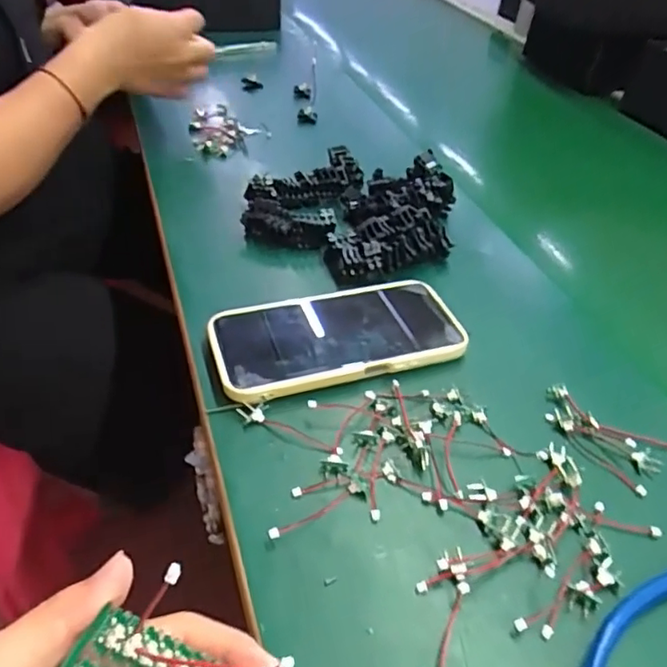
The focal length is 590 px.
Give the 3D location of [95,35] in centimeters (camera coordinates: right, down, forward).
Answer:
(-23.8, -29.8, 59.4)

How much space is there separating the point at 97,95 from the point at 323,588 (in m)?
0.549

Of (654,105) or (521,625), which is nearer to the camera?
(521,625)

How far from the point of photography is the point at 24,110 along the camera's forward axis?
1.642ft

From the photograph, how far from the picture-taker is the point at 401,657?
264 millimetres

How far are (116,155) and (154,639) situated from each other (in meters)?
0.476

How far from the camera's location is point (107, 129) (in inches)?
21.61

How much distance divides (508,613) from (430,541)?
0.049m

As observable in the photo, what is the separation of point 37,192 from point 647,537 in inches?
22.42

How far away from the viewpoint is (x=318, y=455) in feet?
1.116

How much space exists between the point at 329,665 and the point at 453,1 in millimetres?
1797

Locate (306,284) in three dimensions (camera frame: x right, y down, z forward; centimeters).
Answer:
(-2.2, -4.1, 49.3)

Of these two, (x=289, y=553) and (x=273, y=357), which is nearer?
(x=289, y=553)

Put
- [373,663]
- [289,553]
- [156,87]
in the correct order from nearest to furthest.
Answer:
1. [373,663]
2. [289,553]
3. [156,87]

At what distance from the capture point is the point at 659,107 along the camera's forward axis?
2.896 feet

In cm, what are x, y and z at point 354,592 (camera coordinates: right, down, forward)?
(1.0, 12.5, 28.4)

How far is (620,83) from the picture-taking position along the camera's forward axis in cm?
91.9

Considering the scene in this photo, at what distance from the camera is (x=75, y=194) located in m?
0.584

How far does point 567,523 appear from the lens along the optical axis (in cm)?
31.6

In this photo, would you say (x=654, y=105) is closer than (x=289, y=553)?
No

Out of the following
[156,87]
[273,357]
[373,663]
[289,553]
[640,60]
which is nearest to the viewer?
[373,663]

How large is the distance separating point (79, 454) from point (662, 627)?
23.69 inches

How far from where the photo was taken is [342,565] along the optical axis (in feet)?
0.960
